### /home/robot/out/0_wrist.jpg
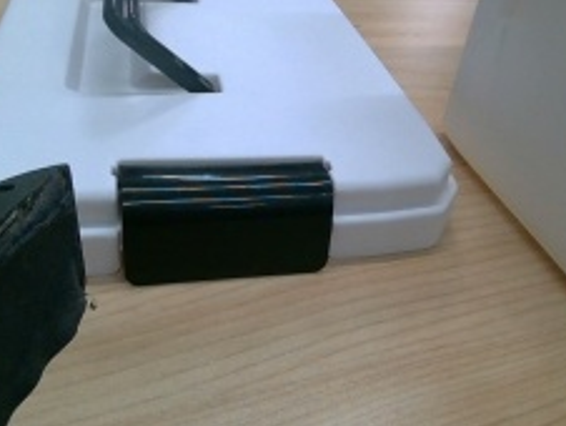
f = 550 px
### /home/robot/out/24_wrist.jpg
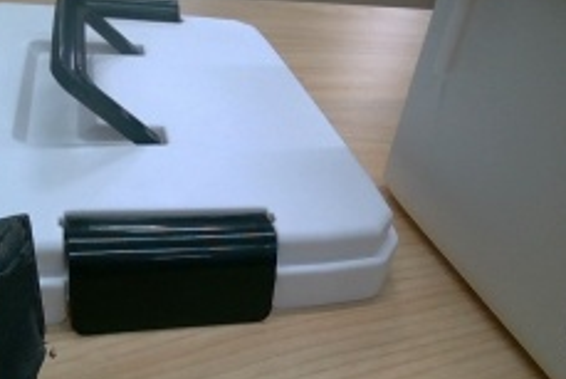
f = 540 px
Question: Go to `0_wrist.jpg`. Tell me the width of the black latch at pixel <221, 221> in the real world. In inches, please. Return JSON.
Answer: {"estimate_in": 1.5}

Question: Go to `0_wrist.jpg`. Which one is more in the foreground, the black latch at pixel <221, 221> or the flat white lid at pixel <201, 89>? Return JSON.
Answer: {"estimate": "black latch"}

